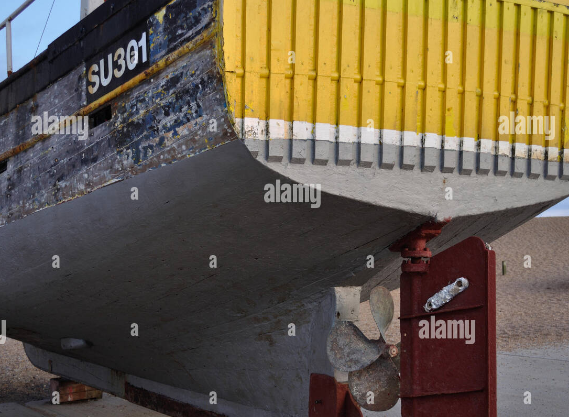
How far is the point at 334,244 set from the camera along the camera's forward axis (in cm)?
347

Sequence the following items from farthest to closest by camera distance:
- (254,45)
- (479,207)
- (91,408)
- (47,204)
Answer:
(91,408) > (47,204) > (479,207) > (254,45)

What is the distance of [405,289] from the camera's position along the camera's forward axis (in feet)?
11.4

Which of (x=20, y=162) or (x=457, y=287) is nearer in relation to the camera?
(x=457, y=287)

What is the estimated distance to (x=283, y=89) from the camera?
295cm

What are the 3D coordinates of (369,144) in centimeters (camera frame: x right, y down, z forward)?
(43, -32, 310)

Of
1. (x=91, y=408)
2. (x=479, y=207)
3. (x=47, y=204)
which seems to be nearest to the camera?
(x=479, y=207)

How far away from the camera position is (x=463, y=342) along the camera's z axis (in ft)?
10.4

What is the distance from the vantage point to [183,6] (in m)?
3.14

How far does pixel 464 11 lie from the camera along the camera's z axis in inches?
131

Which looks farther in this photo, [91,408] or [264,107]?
[91,408]

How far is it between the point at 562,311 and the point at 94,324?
1232 centimetres

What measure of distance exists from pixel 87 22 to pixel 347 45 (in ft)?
5.82

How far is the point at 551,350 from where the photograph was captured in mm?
9476

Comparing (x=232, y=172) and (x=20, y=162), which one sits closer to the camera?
(x=232, y=172)

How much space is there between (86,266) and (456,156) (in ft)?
7.97

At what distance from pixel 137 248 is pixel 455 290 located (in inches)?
72.2

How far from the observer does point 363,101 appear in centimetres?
309

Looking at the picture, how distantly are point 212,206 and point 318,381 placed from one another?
125cm

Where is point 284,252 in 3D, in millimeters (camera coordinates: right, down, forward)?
(-1, 251, 3510)

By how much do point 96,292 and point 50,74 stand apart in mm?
1500

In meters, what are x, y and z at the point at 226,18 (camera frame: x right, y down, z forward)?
(-0.26, -0.87, 2.84)

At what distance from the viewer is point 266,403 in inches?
158
